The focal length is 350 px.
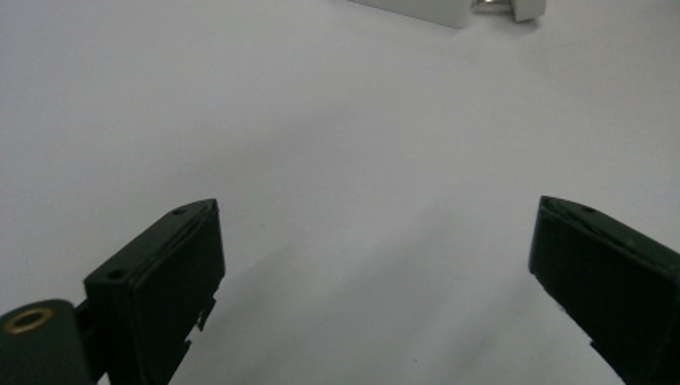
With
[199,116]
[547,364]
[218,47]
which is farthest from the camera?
[218,47]

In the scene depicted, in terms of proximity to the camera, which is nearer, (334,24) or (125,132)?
(125,132)

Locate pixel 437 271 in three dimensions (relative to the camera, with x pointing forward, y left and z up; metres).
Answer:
(0.126, -0.035, -0.029)

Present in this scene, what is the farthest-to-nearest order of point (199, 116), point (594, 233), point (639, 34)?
point (639, 34), point (199, 116), point (594, 233)

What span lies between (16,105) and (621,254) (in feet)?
0.74

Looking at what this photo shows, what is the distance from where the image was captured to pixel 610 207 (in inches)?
5.72

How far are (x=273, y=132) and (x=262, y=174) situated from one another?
0.91 inches

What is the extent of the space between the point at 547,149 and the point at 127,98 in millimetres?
198

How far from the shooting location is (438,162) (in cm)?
15.3

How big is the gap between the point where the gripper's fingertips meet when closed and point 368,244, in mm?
20

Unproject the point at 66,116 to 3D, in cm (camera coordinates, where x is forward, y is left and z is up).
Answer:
(15.4, 12.2, 3.4)

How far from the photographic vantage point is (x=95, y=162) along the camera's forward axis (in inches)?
5.57

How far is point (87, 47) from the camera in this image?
0.590 feet

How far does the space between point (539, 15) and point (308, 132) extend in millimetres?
167

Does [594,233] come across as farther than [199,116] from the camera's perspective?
No

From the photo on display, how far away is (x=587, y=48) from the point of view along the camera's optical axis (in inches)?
8.18

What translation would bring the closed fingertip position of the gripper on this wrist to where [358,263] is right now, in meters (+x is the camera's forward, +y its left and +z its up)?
(0.012, 0.003, -0.018)

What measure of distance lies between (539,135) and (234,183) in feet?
0.47

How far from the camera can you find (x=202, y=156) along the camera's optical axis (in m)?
0.15

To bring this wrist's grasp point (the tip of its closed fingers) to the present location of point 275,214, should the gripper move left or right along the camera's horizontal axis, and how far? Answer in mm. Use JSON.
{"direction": "left", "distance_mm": 35}

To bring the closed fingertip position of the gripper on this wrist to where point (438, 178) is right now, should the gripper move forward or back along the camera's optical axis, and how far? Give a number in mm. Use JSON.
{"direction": "forward", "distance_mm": 35}

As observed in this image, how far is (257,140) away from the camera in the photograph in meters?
0.15

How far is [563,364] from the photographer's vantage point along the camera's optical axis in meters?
0.11

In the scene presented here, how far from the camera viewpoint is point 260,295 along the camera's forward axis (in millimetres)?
117

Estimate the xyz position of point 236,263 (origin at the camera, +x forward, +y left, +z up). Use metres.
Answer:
(0.123, 0.037, -0.025)

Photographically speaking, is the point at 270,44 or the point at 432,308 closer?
the point at 432,308

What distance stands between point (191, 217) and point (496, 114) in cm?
15.2
